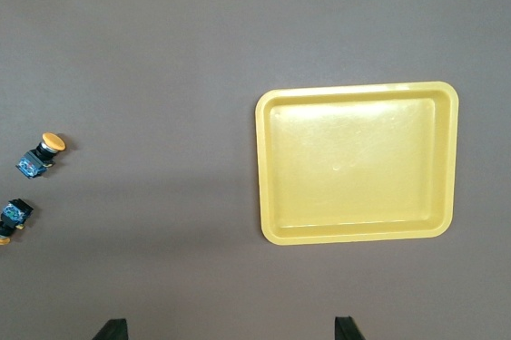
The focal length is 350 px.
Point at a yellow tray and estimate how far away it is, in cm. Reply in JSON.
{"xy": [357, 159], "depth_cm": 61.6}
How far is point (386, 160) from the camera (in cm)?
61.7
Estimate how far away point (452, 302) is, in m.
0.668
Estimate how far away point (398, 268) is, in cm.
65.5
